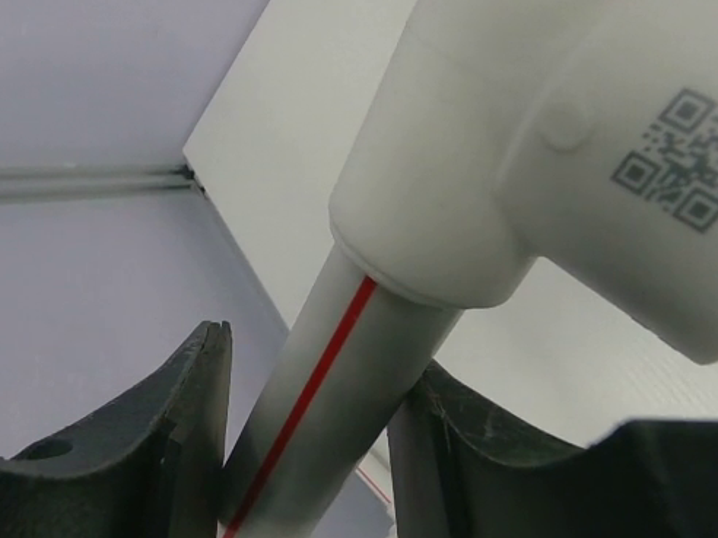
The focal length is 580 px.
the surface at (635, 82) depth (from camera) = 6.5 cm
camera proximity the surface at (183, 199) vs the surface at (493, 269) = The surface at (493, 269)
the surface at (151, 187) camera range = 73.6 cm
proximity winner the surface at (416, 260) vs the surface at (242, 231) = The surface at (416, 260)
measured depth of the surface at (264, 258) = 67.4 cm
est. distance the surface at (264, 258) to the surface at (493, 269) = 60.2 cm
